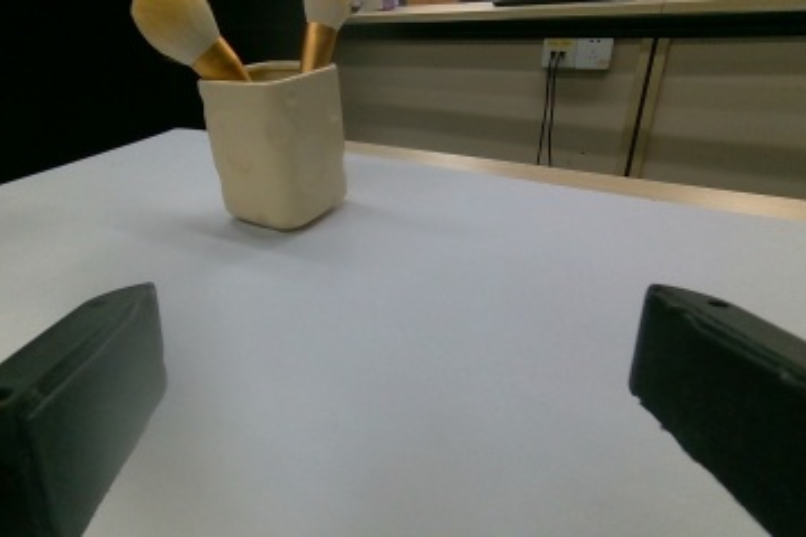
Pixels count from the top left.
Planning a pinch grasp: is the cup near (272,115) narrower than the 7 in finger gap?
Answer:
Yes.
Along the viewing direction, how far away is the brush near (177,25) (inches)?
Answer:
The depth is 12.3 in.
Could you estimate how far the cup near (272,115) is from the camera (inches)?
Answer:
Maybe 12.4 in.
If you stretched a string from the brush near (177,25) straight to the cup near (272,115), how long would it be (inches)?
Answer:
3.3 in or so.
